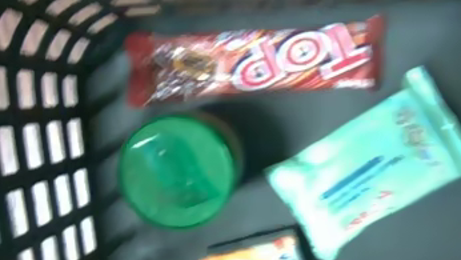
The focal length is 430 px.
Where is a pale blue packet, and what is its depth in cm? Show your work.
Position in the image: (399, 151)
Edge pixels: (294, 215), (454, 116)
Apparent size = sqrt((454 - 294)^2 + (215 - 116)^2) = 188 px
Real size ≈ 13.0 cm
Distance = focal length * real size / apparent size = 430 * 13.0 / 188 = 29.7 cm
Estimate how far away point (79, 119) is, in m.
0.304
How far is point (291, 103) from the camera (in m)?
0.314
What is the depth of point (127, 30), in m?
0.300
